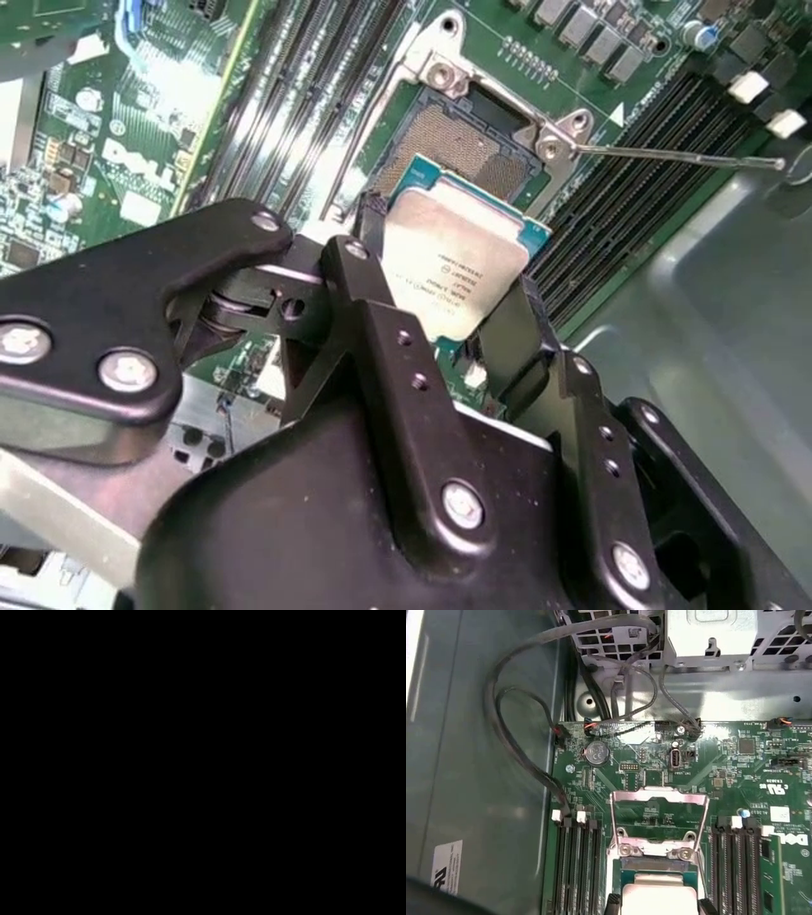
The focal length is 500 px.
For my depth test, please say which of point (644, 408) and point (159, 446) is the farther object.
Answer:
Point (644, 408)
From this vantage point, how far off is the cpu near (450, 254)? No need to be exact.
Answer:
~144 mm
I'm trying to figure out if point (592, 579) or the thin locking lever near (685, 158) is closer to the camera. Which?
Answer:
Point (592, 579)
Tell me the distance from the viewpoint to point (379, 352). No need to be exact.
Answer:
~79 mm
Point (656, 245) is how far from the camera? No need to be exact.
Answer:
~202 mm
In this photo, does point (455, 504) lie less than 100 mm from the point the shot was taken from? Yes or no?
Answer:
Yes
How far does the cpu near (450, 254) sit from the thin locking lever near (685, 158)? No need to be exact.
Answer:
~67 mm
